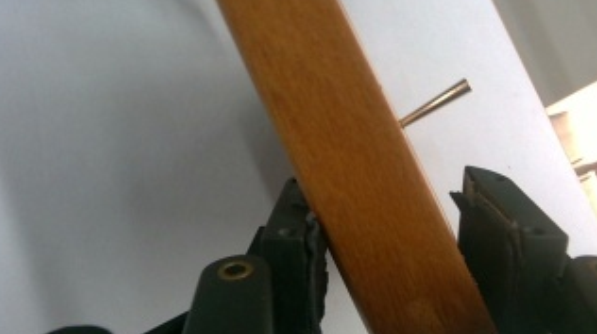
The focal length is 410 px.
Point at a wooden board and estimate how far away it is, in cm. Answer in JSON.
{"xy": [373, 202], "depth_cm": 8.1}
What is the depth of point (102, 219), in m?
0.14
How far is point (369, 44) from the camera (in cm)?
27.7
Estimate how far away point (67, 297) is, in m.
0.13
